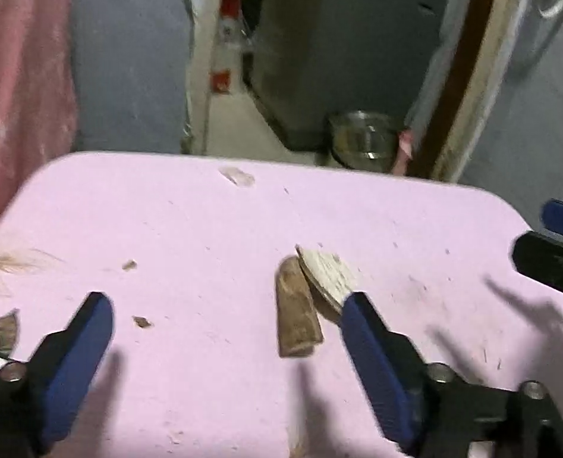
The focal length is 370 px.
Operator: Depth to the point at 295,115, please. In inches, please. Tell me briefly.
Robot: Relative to the camera, the point at 295,115 sits at a depth of 45.5in.
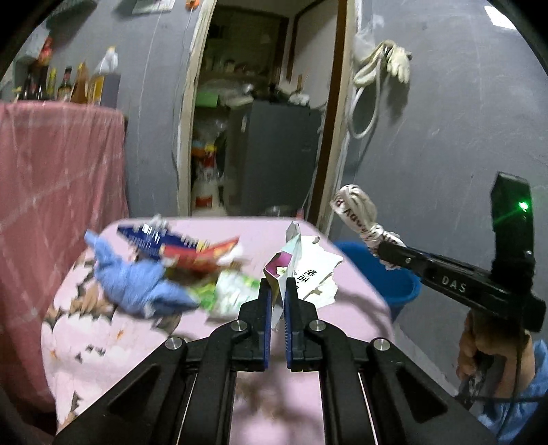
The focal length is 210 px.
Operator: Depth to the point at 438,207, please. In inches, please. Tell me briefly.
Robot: Relative to the camera, the point at 438,207 sits at a depth of 24.0in.
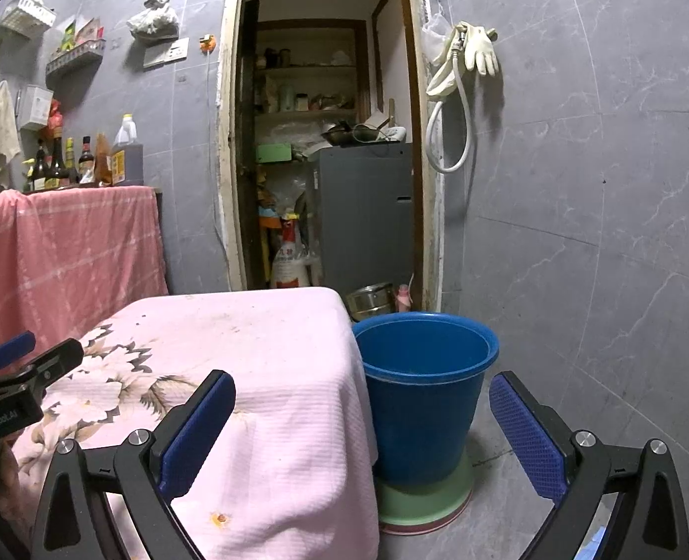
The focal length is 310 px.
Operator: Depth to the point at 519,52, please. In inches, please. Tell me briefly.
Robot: Relative to the camera, the point at 519,52 sits at a depth of 22.6in.
